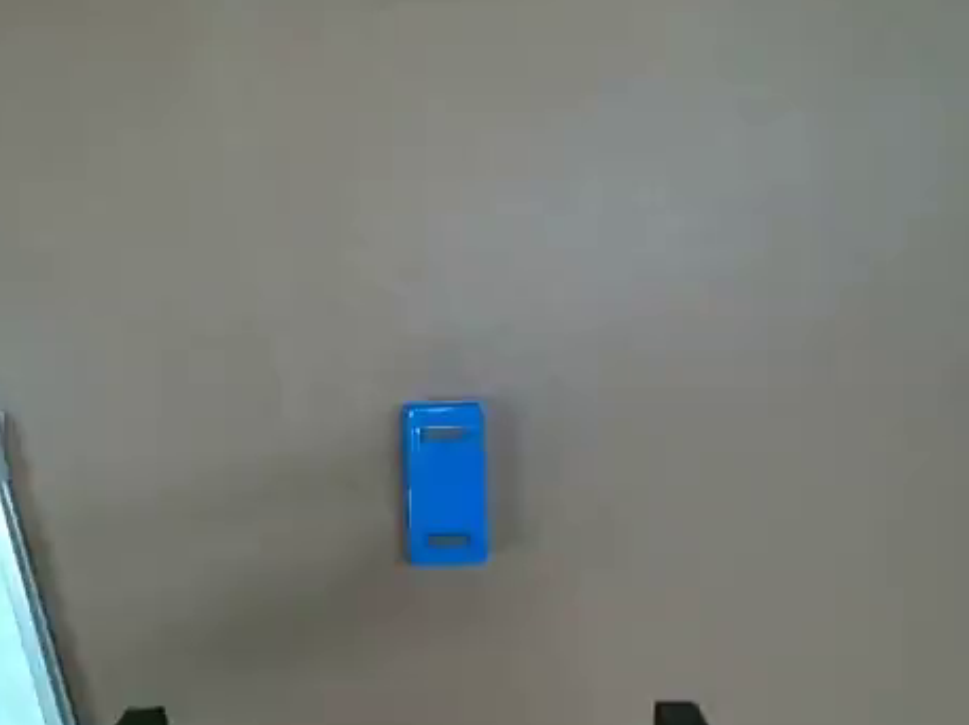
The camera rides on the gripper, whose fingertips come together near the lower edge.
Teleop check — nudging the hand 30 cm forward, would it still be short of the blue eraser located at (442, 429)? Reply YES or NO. YES
